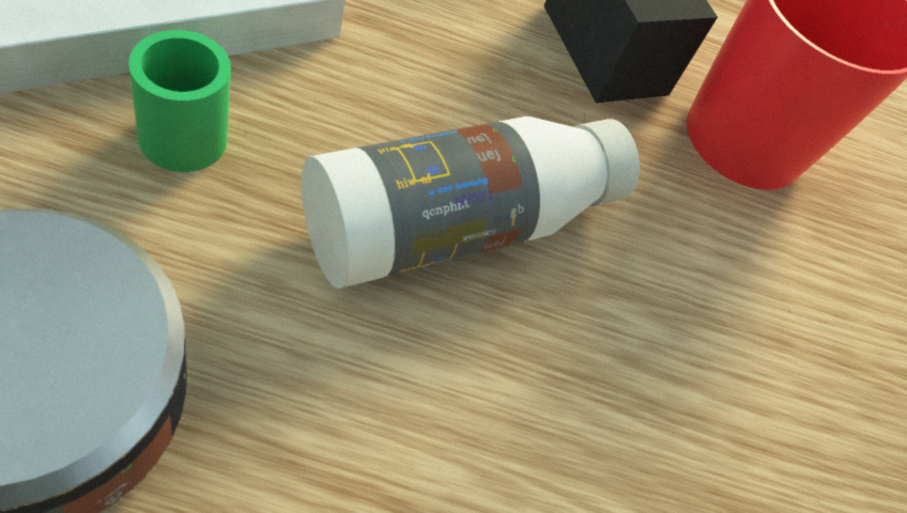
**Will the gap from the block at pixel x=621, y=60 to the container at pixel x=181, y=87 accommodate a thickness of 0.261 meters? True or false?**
False.

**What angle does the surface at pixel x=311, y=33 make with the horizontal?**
About 90°.

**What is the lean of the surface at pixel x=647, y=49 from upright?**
About 0°.

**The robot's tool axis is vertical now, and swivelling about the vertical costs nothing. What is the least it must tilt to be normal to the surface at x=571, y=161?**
About 33°.

